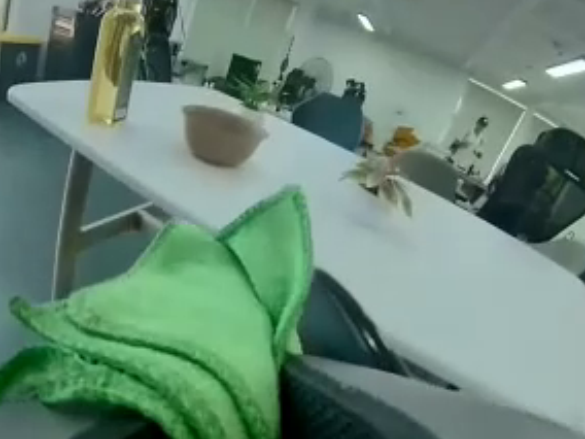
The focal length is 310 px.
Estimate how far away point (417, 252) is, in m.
0.36
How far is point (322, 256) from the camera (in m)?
0.28
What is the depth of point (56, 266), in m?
0.58
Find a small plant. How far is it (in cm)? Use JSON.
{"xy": [373, 174], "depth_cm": 34.0}
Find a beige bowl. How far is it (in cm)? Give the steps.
Position in the image: (223, 137)
Edge pixels: (186, 130), (258, 145)
Size in the image = sqrt((258 - 186)^2 + (145 - 130)^2) = 74 px
Real size ≈ 8.8 cm
Depth = focal length * real size / size in the image = 310 * 8.8 / 74 = 36.9 cm
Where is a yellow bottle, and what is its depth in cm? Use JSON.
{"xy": [118, 60], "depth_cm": 33.4}
